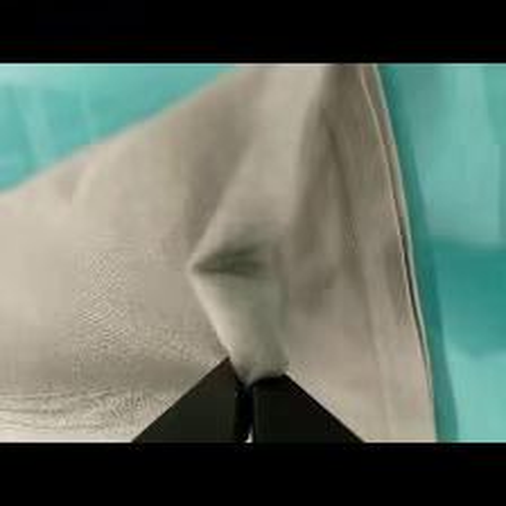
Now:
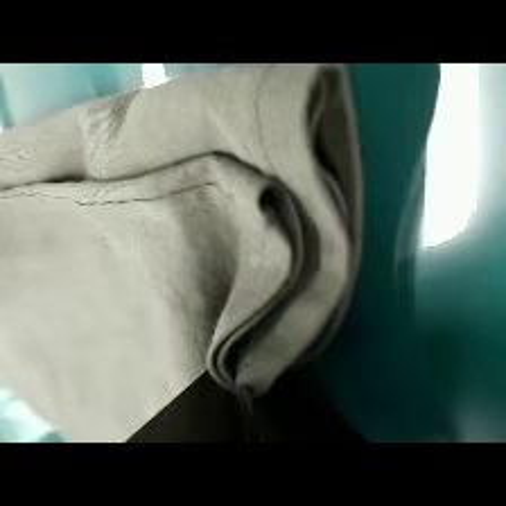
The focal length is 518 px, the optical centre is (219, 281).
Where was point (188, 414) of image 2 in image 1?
on the gripper
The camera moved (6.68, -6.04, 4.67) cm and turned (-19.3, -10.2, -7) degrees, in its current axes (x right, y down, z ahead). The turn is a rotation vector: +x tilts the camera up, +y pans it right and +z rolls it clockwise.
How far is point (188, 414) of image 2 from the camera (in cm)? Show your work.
Same point in image 1: it moves with the camera, so can't triangulate
Depth by eye ≈ 14.1 cm
